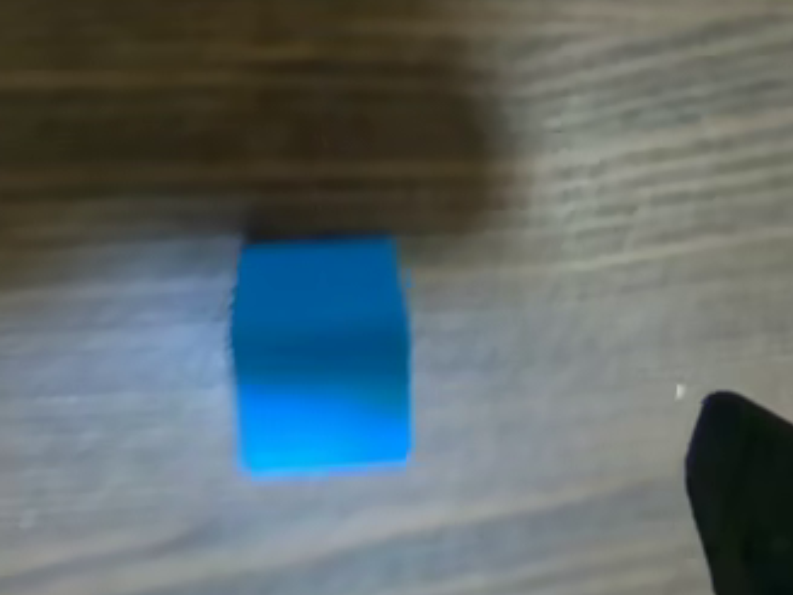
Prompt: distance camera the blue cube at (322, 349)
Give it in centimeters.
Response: 11.1 cm

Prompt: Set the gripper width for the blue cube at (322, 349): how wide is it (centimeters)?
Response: 2.5 cm

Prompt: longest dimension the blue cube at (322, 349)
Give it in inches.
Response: 1.4 in

